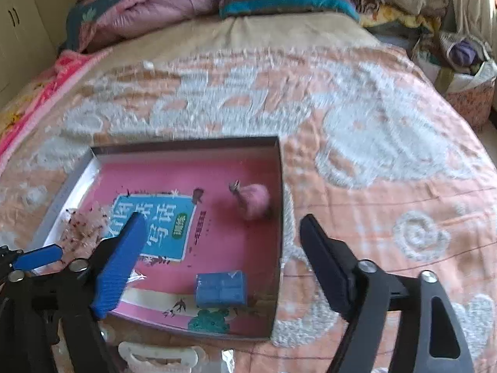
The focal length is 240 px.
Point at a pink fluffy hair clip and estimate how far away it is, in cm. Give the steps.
Pixel: (254, 201)
Opposite edges: (238, 204), (267, 188)
Size in the image = sqrt((267 - 238)^2 + (204 - 188)^2) = 33 px
Actual size: about 3.5 cm
Distance = focal length * actual size / size in the image = 240 * 3.5 / 33 = 25.5 cm
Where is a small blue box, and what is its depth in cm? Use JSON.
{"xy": [221, 289], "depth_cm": 17.6}
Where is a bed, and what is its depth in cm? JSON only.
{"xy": [381, 133], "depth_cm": 30.0}
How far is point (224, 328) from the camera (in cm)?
17.1
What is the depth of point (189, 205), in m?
0.277
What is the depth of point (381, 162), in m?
0.263
